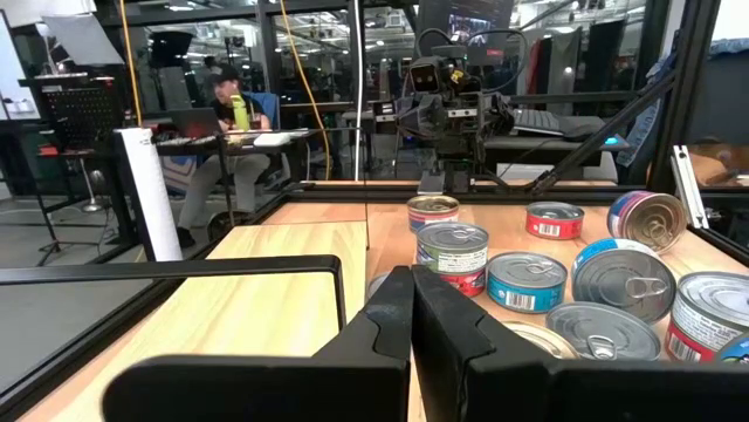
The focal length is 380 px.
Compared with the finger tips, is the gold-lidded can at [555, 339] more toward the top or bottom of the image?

bottom

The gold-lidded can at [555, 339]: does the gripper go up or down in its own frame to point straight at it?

down

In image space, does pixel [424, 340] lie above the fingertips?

no

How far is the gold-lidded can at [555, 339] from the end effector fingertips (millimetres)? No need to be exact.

about 245 mm

